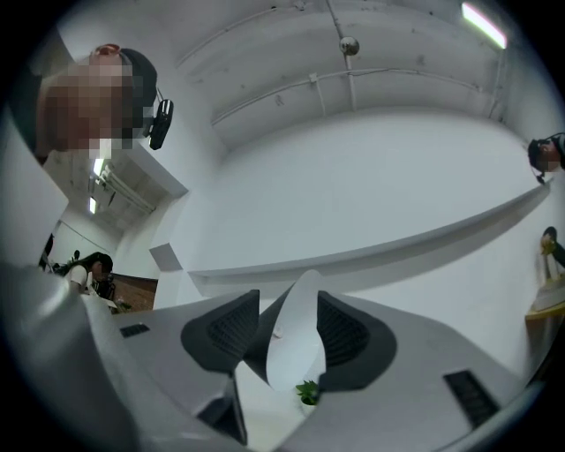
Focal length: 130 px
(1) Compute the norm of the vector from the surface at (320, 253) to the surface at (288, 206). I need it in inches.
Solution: 12.9 inches
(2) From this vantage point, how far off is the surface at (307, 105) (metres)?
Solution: 1.193 metres
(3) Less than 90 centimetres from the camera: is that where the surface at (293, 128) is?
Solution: No
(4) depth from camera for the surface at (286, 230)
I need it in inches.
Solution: 26.1 inches
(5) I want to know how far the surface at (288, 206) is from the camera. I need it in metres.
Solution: 0.742 metres
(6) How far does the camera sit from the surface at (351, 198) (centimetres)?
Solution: 62.3 centimetres
